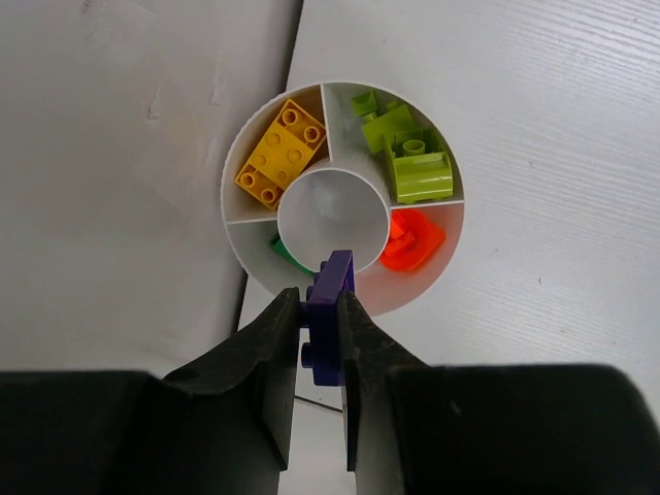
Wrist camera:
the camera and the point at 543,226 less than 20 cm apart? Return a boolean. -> false
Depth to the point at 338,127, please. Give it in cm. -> approximately 25.4 cm
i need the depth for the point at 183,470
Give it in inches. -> approximately 1.7 in
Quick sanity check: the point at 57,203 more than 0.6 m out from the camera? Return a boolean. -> false
